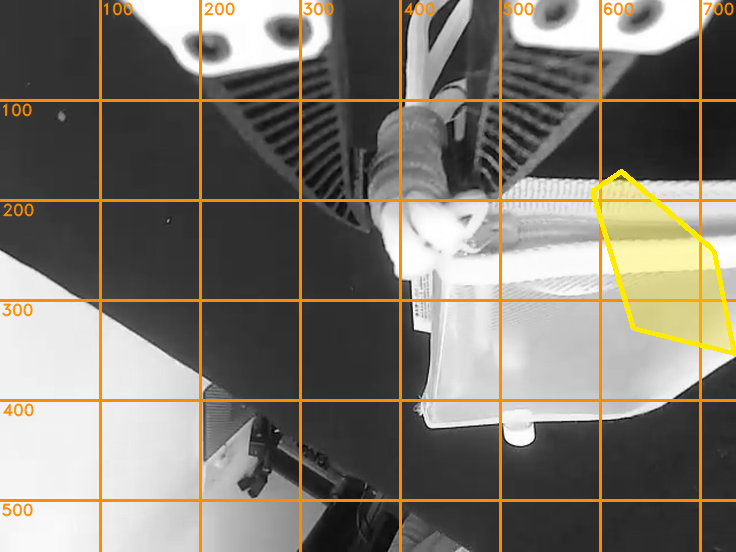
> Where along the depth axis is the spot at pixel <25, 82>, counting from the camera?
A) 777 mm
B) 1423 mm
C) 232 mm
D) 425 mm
D) 425 mm
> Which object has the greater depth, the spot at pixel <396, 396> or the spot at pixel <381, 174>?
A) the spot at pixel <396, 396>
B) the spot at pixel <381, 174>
A) the spot at pixel <396, 396>
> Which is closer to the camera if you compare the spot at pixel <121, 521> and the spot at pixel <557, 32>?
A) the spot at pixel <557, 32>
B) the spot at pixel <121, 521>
A) the spot at pixel <557, 32>
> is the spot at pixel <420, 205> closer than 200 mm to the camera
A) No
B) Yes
B) Yes
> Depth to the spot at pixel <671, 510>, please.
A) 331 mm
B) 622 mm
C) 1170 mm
A) 331 mm
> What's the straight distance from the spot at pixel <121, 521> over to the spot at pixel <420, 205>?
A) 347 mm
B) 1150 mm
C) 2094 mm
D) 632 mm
B) 1150 mm
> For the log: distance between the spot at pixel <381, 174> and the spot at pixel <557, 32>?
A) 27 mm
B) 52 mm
B) 52 mm
